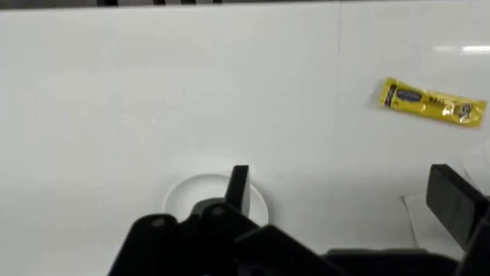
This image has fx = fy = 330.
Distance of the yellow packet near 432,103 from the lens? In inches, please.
approximately 13.3 inches
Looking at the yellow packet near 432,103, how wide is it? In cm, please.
approximately 2.7 centimetres
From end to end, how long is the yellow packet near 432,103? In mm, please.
approximately 109 millimetres
